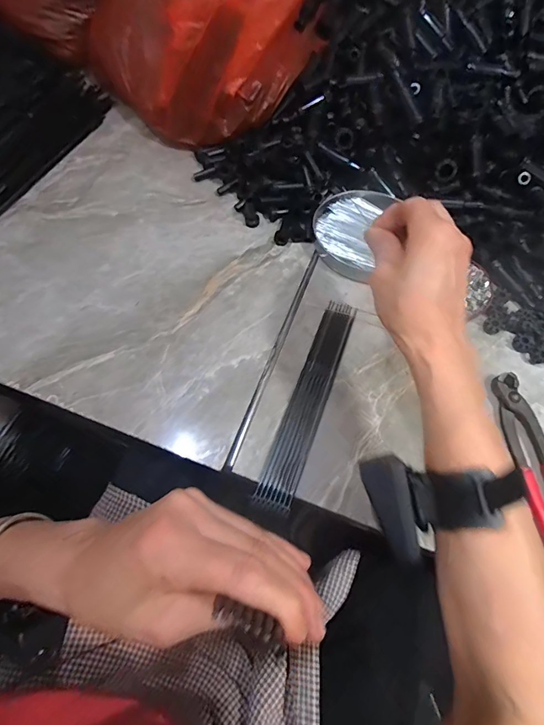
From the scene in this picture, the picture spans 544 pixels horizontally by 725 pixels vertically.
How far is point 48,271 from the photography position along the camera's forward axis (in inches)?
18.93

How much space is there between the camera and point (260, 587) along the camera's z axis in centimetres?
18.2

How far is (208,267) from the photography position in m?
0.48

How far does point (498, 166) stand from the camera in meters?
0.47

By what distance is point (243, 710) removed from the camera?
0.45 m

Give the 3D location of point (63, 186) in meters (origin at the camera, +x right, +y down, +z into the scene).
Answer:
(-0.270, -0.228, 0.534)

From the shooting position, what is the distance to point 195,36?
0.43 metres

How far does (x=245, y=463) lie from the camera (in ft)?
1.31

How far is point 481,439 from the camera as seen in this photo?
26.0cm

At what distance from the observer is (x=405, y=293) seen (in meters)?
0.28

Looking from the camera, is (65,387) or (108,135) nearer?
(65,387)

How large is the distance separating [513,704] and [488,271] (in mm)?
390

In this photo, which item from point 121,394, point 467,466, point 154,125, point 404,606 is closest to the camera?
point 467,466

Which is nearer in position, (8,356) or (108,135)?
(8,356)

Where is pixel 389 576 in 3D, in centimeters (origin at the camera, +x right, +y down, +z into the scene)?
(14.0, 25.4, 48.8)

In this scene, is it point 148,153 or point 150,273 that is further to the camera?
point 148,153

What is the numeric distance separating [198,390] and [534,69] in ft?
1.86

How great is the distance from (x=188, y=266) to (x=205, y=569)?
37.1 cm

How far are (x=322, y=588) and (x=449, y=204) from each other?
0.48 meters

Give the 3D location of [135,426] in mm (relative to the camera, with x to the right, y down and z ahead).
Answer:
(-137, 64, 412)

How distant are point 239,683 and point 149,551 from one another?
1.347ft

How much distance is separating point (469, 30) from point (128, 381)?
0.60 metres

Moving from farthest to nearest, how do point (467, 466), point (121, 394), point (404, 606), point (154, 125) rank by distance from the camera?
point (154, 125), point (404, 606), point (121, 394), point (467, 466)
